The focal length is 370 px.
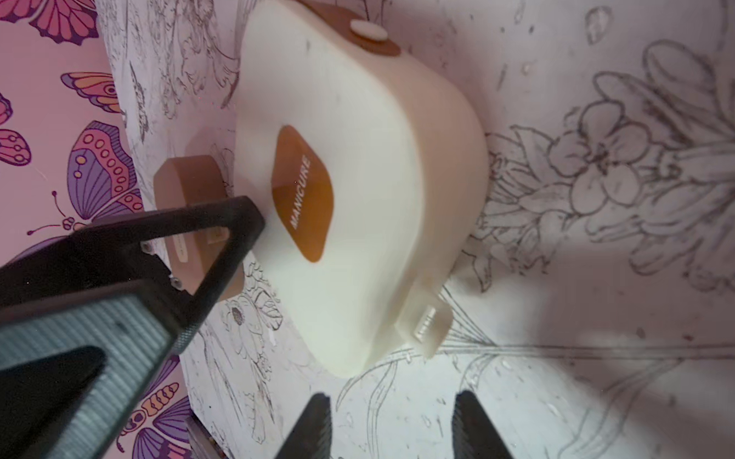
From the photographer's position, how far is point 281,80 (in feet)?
0.41

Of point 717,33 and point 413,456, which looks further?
point 413,456

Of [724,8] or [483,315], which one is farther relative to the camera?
[483,315]

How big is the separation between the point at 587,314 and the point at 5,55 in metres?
0.76

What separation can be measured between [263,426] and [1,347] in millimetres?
269

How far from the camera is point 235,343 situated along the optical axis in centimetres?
33.8

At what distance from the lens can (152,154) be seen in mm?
437

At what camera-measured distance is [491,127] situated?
96 mm

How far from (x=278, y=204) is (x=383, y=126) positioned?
0.07 m

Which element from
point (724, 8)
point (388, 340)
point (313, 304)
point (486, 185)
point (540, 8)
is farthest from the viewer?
point (313, 304)

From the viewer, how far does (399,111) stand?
8.8cm

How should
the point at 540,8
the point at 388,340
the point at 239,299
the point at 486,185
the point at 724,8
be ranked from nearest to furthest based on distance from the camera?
the point at 724,8
the point at 540,8
the point at 486,185
the point at 388,340
the point at 239,299

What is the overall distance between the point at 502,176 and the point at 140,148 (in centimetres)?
51.6

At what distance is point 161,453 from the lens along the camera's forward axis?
2.107 ft

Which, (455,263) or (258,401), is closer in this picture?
(455,263)

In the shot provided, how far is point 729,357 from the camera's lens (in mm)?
69

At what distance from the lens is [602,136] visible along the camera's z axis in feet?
0.25

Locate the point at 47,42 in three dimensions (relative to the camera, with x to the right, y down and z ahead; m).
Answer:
(-0.473, -0.261, 0.563)

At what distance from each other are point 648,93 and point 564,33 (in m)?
0.02

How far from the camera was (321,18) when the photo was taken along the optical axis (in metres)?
0.11

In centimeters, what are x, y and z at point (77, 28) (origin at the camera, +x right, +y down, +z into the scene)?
(-44.8, -29.3, 58.4)

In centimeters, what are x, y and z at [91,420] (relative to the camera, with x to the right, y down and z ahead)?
(-6.3, 4.1, 9.2)

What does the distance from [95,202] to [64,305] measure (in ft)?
2.01
